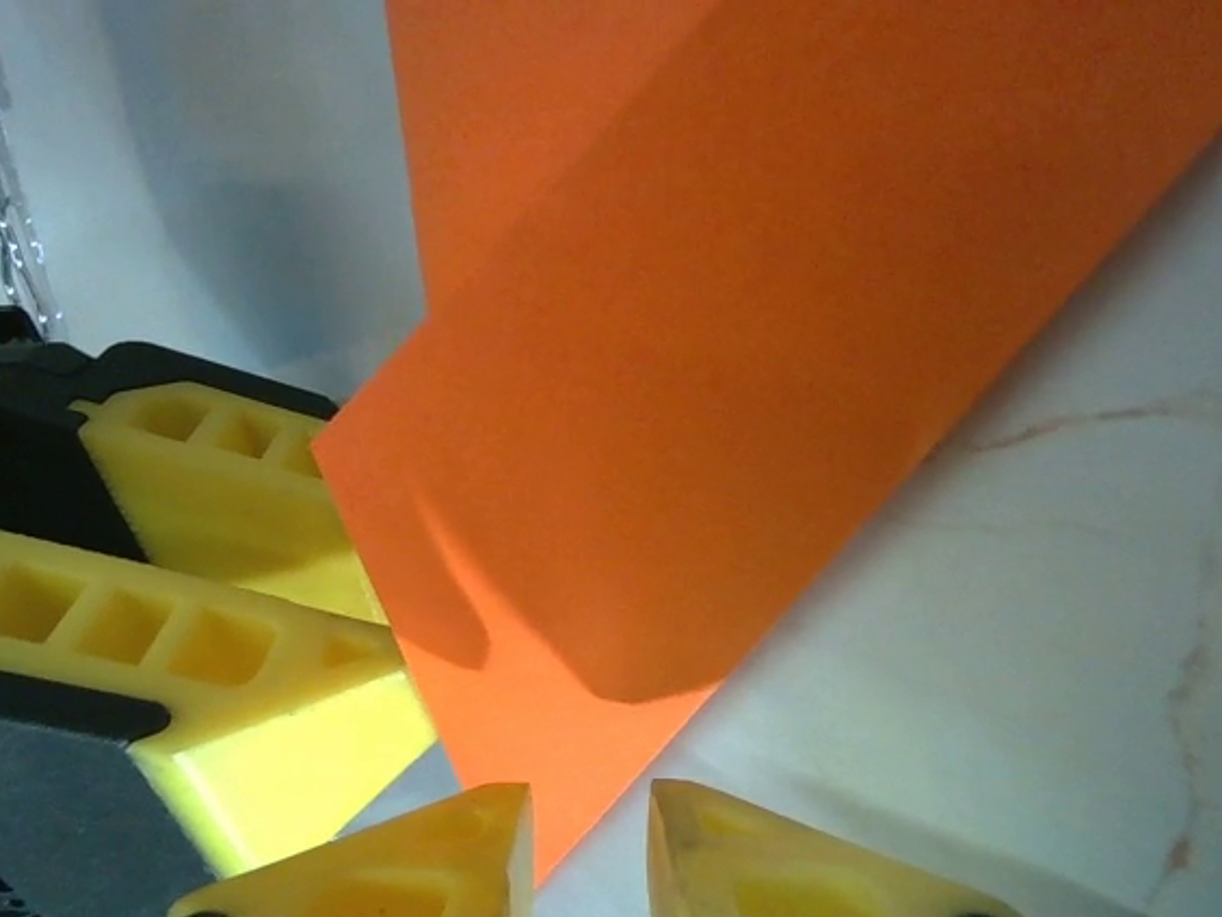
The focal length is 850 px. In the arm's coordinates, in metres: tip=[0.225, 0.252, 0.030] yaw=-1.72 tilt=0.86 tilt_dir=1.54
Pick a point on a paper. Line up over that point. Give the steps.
Paper: pixel (758, 368)
Where the gripper would land: (717, 734)
Error right in the image ≈ 0.003 m
Error up in the image ≈ 0.050 m
Image right, in the arm's axes = (cos(yaw), sin(yaw)) = (cos(-1.72), sin(-1.72)) = (-0.149, -0.989)
Image up, in the arm's axes = (-sin(yaw), cos(yaw)) = (0.989, -0.149)
Move = error right × image right + error up × image up = 0.003 × (-0.149, -0.989) + 0.050 × (0.989, -0.149) = (0.049, -0.010) m
Target = tip + move = (0.225, 0.252) + (0.049, -0.010) = (0.274, 0.242) m
Length of the move = √(0.049² + (-0.010)²) = 0.050 m
Lined up to begin with (within 0.02 m)? 0.050 ≥ 0.02, so no
